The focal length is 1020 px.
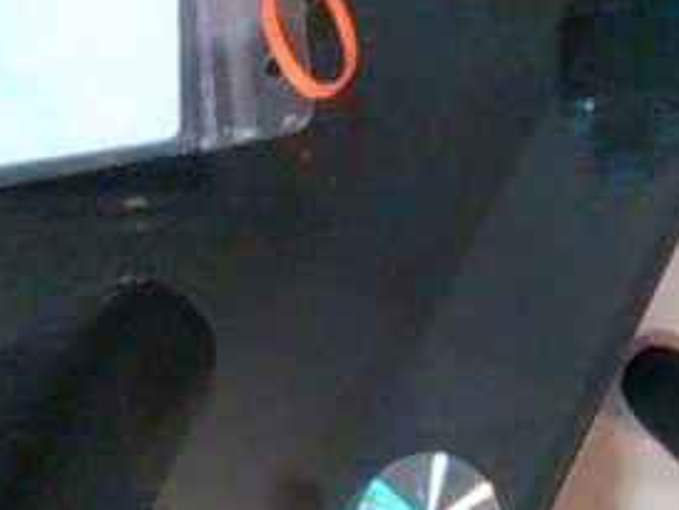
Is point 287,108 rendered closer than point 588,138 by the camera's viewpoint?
Yes

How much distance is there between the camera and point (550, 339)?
8.65 inches

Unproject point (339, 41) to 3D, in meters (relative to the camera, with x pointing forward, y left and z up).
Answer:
(0.222, 0.000, 0.047)

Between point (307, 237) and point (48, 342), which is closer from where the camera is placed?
point (48, 342)

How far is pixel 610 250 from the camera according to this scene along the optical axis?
224 mm

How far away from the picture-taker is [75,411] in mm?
78

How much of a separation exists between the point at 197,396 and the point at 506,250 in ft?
0.435

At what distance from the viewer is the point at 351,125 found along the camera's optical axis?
231 millimetres

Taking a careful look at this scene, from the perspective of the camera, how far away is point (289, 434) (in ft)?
0.706

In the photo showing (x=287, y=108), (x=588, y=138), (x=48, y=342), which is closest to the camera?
(x=48, y=342)

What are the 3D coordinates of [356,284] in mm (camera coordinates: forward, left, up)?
(223, -4, -7)

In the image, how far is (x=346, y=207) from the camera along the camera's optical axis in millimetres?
227

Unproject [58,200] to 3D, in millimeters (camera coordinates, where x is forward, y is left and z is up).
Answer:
(228, 61, 12)

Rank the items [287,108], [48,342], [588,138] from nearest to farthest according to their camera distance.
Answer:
[48,342] < [287,108] < [588,138]

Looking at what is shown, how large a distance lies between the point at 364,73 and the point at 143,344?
15.3 centimetres

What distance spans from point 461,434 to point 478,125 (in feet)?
0.230

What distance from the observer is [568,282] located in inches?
8.76

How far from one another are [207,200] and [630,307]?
9.7cm

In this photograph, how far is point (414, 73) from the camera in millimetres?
234

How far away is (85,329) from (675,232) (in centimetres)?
17.0

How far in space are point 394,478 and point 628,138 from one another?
94 mm

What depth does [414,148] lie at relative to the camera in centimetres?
23.0
